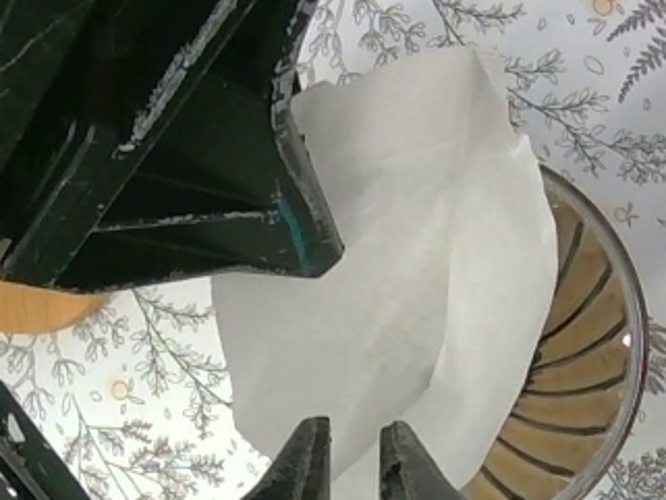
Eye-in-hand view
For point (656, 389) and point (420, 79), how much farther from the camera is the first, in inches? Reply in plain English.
Looks like 6.2 inches.
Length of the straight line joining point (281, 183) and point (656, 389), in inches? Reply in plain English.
It's about 9.5 inches.
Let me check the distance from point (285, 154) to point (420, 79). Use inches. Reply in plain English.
Roughly 1.7 inches.
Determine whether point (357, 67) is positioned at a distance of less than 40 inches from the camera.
yes
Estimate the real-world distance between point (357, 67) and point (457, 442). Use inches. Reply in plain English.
Looks like 9.6 inches.
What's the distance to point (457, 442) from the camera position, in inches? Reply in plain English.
It's 7.6 inches away.
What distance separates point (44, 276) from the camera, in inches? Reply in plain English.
I'd say 6.5 inches.
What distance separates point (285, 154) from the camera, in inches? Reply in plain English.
Close to 6.7 inches.
